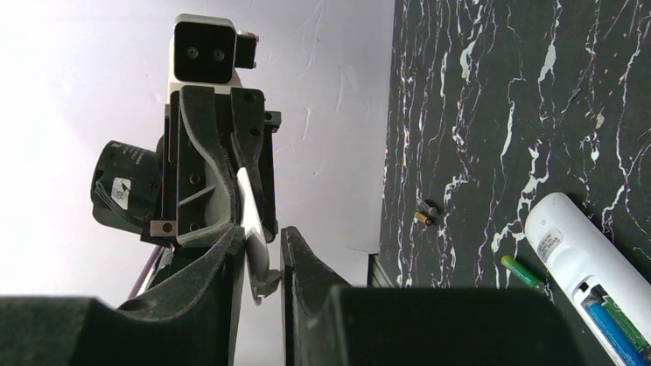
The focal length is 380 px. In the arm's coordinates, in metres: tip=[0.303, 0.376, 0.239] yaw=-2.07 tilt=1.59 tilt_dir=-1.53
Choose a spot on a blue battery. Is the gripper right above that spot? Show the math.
Blue battery: pixel (624, 347)
Where the gripper would land: (260, 234)
Error right in the picture ~ -0.056 m (measured in the arm's xy plane; from this camera angle, the point appears right of the landing spot)
Error up in the picture ~ 0.066 m (measured in the arm's xy plane; from this camera angle, the point appears below the landing spot)
Picture right, in the arm's axes = (cos(yaw), sin(yaw)) = (cos(-2.07), sin(-2.07)) = (-0.479, -0.878)
Picture up, in the arm's axes = (-sin(yaw), cos(yaw)) = (0.878, -0.479)
Move = error right * picture right + error up * picture up = -0.056 * (-0.479, -0.878) + 0.066 * (0.878, -0.479) = (0.085, 0.018) m
Target = tip + move = (0.303, 0.376) + (0.085, 0.018) = (0.388, 0.394) m
Length of the move = sqrt(0.085**2 + 0.018**2) = 0.087 m
Lined up (within 0.02 m)? 0.087 >= 0.02, so no
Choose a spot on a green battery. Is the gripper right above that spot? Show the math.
Green battery: pixel (510, 263)
Where the gripper would land: (260, 234)
Error right in the picture ~ -0.015 m (measured in the arm's xy plane; from this camera angle, the point appears right of the landing spot)
Error up in the picture ~ 0.175 m (measured in the arm's xy plane; from this camera angle, the point appears below the landing spot)
Picture right, in the arm's axes = (cos(yaw), sin(yaw)) = (cos(-2.07), sin(-2.07)) = (-0.479, -0.878)
Picture up, in the arm's axes = (-sin(yaw), cos(yaw)) = (0.878, -0.479)
Move = error right * picture right + error up * picture up = -0.015 * (-0.479, -0.878) + 0.175 * (0.878, -0.479) = (0.161, -0.071) m
Target = tip + move = (0.303, 0.376) + (0.161, -0.071) = (0.464, 0.305) m
Length of the move = sqrt(0.161**2 + (-0.071)**2) = 0.176 m
Lined up (within 0.02 m)? 0.176 >= 0.02, so no
